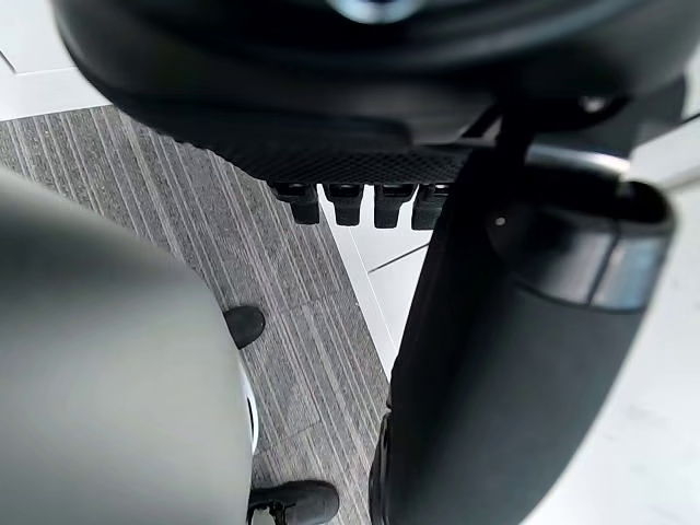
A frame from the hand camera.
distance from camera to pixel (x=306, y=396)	0.605 meters.
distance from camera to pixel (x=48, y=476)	0.087 meters.
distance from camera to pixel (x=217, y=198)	0.601 meters.
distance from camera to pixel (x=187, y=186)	0.587 meters.
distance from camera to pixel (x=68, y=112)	0.522 meters.
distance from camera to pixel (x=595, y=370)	0.043 meters.
